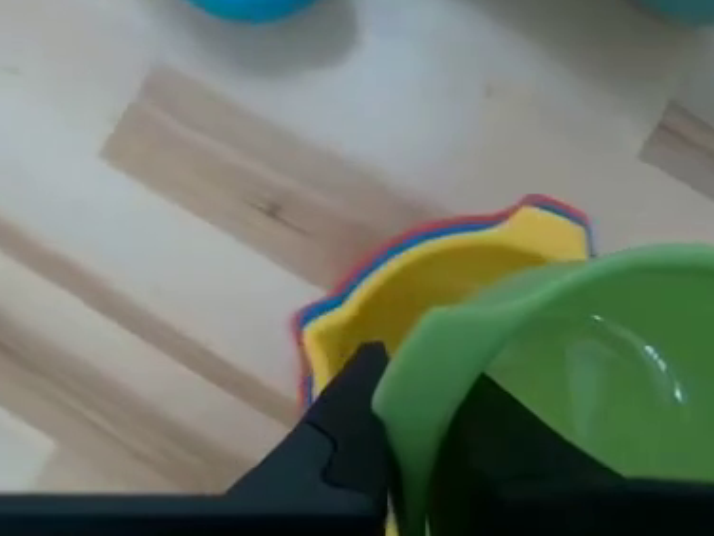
Could you check if the nested cups at (450, 282) is closer to the camera than 0.3 m?
=> Yes
what is distance of the surface at (105, 181) to the camera
Give it in m.
=> 0.200 m
Which of these is closer to the viewer: the surface at (684, 75) or the green plastic measuring cup at (650, 398)?
=> The green plastic measuring cup at (650, 398)
Find out if the surface at (291, 421) is farther than 0.4 m from the camera
=> No
Estimate the camera's range to the surface at (437, 432). Give it in m.
=> 0.081 m
Which sits closer to the camera, the surface at (405, 495) or the surface at (576, 350), in this frame?
=> The surface at (405, 495)
